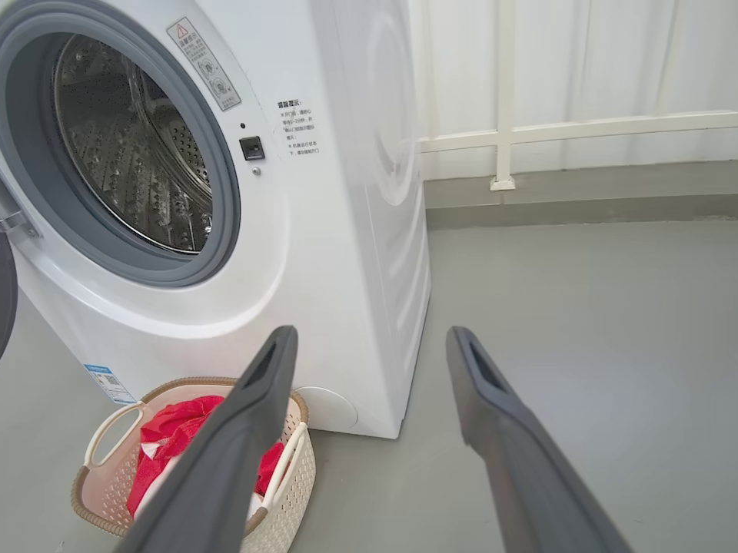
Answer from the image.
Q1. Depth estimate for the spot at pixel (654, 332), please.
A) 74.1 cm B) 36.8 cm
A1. A) 74.1 cm

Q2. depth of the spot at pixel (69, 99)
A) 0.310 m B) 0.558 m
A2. B) 0.558 m

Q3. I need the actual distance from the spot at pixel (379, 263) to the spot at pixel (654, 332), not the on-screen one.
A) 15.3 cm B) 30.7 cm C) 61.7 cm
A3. C) 61.7 cm

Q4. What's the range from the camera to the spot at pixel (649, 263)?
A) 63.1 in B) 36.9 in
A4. B) 36.9 in

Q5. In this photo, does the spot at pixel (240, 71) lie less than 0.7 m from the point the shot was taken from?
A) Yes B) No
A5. A) Yes

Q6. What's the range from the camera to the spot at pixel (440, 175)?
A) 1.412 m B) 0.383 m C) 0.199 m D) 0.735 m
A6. A) 1.412 m

